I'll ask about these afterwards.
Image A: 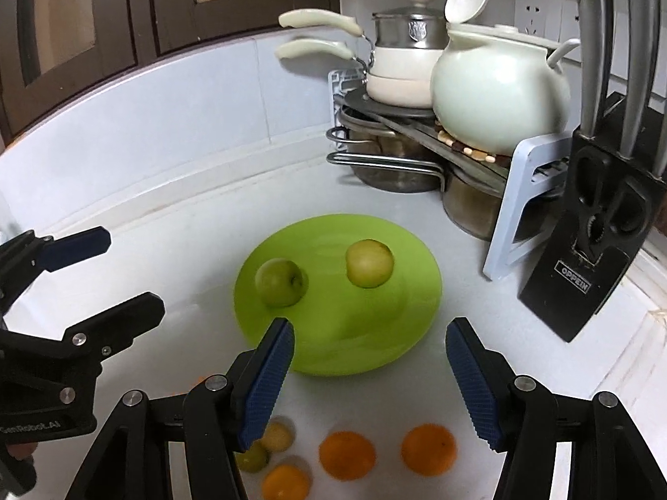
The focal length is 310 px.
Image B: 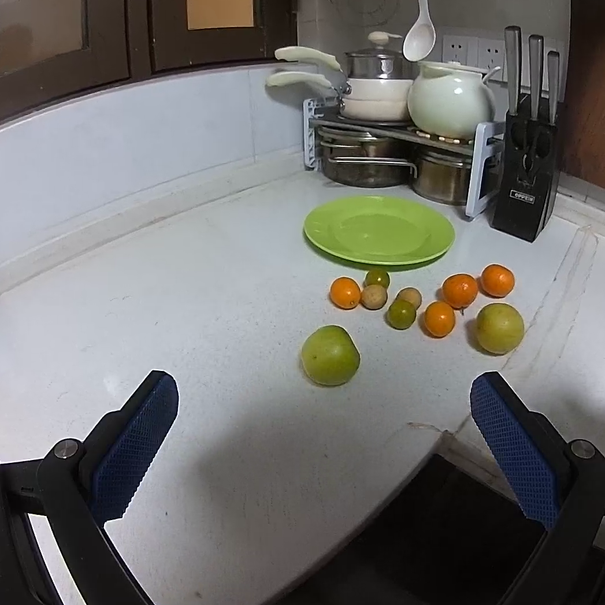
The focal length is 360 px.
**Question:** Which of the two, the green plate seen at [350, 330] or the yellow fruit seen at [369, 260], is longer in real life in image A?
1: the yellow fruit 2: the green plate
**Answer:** 2: the green plate

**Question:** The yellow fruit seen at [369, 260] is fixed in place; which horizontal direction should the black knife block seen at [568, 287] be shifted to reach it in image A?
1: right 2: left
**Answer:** 2: left

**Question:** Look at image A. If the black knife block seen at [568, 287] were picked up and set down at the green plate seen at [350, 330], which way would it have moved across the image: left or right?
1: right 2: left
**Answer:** 2: left

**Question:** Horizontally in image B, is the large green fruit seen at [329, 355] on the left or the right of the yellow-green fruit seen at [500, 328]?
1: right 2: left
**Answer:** 2: left

